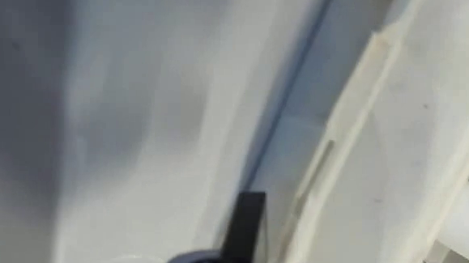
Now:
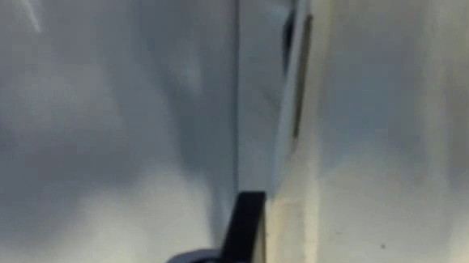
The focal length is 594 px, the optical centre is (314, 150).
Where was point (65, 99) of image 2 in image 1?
out of view
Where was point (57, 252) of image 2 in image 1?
[246, 36]
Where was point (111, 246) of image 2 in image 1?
[258, 57]
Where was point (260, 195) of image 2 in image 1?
on the gripper
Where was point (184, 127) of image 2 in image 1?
out of view
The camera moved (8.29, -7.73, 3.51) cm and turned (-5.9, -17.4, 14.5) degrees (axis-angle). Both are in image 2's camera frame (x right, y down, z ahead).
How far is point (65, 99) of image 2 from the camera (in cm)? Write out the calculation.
Same point in image 1: out of view, so can't triangulate
Depth ≈ 12.9 cm
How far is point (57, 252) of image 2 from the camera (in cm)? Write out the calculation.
Same point in image 1: (246, 36)
Lens distortion: small
Without the rotation = (246, 36) rotated by (5.9, 17.4, -14.5) degrees = (391, -31)
Shift in x = 391 − 57 = 334 px
Pixels from centre = 391 − 314 = 77 px
Depth = (focal length × move right − pixels from centre × move ahead) ÷ shift = (594 × 8.29 − 77 × 3.51) ÷ 334 = (4924.26 − 270.27) ÷ 334 = 4653.99 ÷ 334 = 13.9 cm
